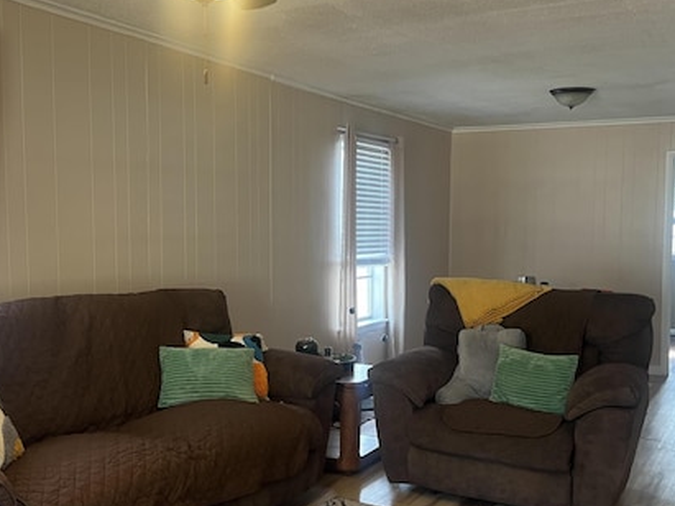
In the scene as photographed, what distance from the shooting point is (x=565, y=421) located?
3.71 meters

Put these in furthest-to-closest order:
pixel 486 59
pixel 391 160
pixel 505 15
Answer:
pixel 391 160 > pixel 486 59 > pixel 505 15

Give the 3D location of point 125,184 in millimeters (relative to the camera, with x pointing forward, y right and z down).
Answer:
(4140, -1080, -346)

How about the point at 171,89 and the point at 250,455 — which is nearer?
the point at 250,455

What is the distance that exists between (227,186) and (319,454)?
5.93 ft

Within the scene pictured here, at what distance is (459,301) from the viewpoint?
4629mm

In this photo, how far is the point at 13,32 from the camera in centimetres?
358

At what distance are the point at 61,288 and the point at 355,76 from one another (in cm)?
245

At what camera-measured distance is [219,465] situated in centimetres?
312

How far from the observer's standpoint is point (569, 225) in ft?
25.0

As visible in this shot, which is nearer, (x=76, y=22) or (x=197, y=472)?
(x=197, y=472)

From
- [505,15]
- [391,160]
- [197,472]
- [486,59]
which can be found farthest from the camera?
[391,160]

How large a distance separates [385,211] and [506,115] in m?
1.48

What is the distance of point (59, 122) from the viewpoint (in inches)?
149

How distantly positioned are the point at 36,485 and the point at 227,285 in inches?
94.6

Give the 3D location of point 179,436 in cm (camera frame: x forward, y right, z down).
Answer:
(312, -61, 71)

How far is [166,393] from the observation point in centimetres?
371

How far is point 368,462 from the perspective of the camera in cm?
443

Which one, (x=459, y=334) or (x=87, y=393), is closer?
(x=87, y=393)

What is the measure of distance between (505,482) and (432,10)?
219 centimetres

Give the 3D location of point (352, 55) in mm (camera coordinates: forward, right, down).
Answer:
(4688, 83, -1124)

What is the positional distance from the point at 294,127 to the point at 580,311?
230 cm

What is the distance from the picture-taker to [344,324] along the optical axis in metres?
5.94
